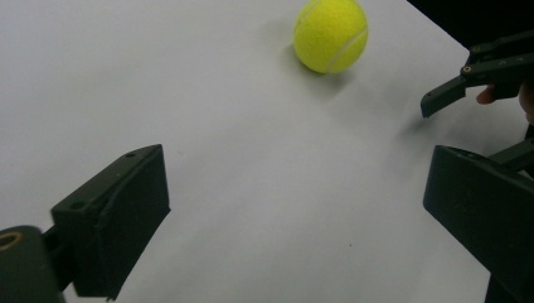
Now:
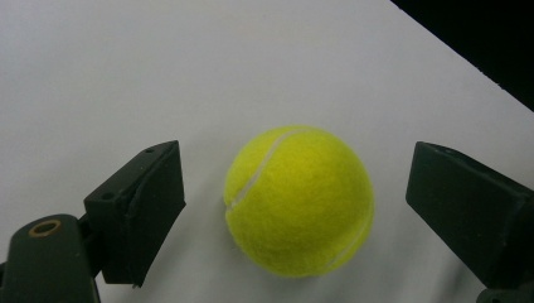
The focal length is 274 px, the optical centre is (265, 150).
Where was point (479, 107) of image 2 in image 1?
[444, 52]
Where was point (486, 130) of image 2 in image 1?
[448, 64]
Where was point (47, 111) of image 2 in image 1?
out of view
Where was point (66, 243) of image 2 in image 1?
on the gripper
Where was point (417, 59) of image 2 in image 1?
[405, 19]
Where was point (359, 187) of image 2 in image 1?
[361, 14]
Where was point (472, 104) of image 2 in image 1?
[440, 49]
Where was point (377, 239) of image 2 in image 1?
[371, 91]
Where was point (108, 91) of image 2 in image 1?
out of view
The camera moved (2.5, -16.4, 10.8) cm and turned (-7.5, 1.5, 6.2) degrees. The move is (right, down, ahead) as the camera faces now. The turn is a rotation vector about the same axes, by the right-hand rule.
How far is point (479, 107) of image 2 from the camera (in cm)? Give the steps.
Match in image 1: (444, 52)
Lens distortion: small
With the camera's turn undone = (444, 52) rotated by (7.5, -1.5, -6.2) degrees = (431, -8)
Parallax in y = -8 − 107 = -115 px
Pixels from centre = -8 − 150 = -158 px
Depth = (focal length × move down − pixels from centre × move ahead) ÷ parallax = (274 × (-16.4) − (-158) × 10.8) ÷ (-115) = (-4493.6 − (-1706.4)) ÷ (-115) = -2787.2 ÷ (-115) = 24.2 cm
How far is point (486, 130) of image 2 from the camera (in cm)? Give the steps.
Match in image 1: (448, 64)
Lens distortion: small
With the camera's turn undone = (448, 64) rotated by (7.5, -1.5, -6.2) degrees = (435, 4)
Parallax in y = 4 − 130 = -126 px
Pixels from centre = 4 − 150 = -146 px
Depth = (focal length × move down − pixels from centre × move ahead) ÷ parallax = (274 × (-16.4) − (-146) × 10.8) ÷ (-126) = (-4493.6 − (-1576.8)) ÷ (-126) = -2916.8 ÷ (-126) = 23.1 cm
